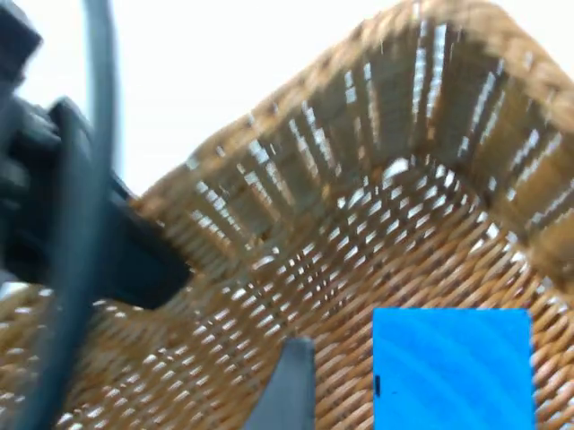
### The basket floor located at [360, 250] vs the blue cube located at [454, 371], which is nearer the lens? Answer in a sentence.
That would be the blue cube.

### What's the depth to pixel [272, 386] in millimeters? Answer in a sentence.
The camera is 95 mm from pixel [272, 386].

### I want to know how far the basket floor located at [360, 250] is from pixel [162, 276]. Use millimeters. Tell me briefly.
107 mm or so.

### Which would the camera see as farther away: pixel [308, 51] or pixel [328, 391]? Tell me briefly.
Looks like pixel [308, 51].

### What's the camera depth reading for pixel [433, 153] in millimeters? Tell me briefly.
Roughly 271 mm from the viewpoint.

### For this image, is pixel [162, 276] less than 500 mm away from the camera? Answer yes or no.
Yes.

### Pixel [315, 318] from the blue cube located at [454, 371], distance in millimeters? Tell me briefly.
Best guess: 124 mm.

